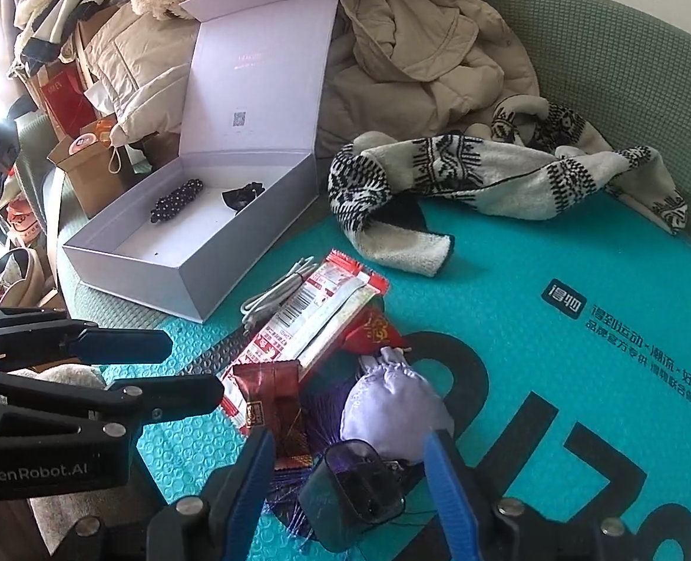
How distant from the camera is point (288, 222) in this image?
1.285 feet

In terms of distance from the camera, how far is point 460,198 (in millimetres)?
370

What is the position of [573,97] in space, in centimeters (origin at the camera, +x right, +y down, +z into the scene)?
(38.2, -33.5, 47.5)

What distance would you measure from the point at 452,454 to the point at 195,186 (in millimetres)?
490

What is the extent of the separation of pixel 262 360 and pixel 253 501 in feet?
0.522

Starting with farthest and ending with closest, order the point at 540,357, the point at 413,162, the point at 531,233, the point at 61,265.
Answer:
the point at 61,265, the point at 413,162, the point at 531,233, the point at 540,357

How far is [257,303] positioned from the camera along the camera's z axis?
0.250m

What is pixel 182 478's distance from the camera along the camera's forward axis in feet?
0.620

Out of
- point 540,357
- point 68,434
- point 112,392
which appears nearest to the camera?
point 68,434

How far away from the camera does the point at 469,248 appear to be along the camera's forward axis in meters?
0.340

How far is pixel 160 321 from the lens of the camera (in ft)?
0.989

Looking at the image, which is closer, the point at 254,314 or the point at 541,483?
the point at 541,483

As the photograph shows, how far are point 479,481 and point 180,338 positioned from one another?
266 millimetres

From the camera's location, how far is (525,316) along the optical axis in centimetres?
27.1

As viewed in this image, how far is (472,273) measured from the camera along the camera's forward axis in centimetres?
31.2

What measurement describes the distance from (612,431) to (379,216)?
0.935 ft

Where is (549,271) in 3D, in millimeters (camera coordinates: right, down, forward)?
(196, -15, 311)

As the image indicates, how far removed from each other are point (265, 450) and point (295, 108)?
1.309 ft

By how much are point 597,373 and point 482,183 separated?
0.766ft

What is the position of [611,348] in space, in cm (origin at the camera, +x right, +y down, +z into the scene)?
(22.2, 4.7, 23.9)

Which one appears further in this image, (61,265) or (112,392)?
(61,265)

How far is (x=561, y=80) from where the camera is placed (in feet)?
1.554

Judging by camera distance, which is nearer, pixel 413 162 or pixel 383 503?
pixel 383 503
